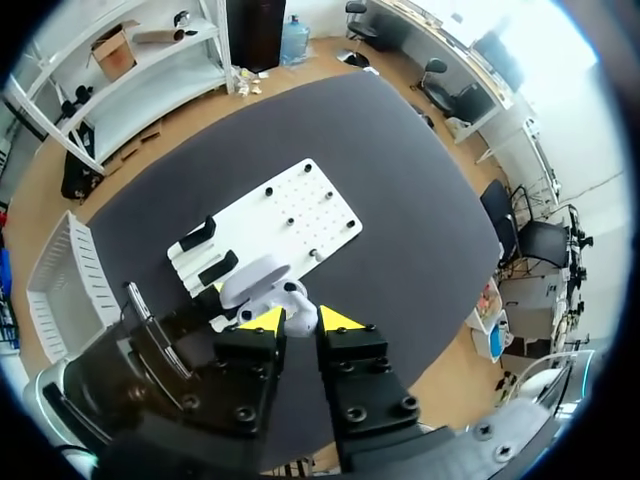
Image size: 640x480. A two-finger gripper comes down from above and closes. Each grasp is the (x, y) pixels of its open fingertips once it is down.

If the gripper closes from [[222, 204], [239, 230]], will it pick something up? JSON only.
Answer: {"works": false, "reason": "misses"}

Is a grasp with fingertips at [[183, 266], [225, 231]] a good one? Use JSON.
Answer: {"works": false, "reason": "slips"}

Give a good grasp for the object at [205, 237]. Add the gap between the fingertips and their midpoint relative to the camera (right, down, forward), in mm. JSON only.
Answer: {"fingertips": [[194, 226], [207, 247]], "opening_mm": 41, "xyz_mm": [-165, 6, 299]}

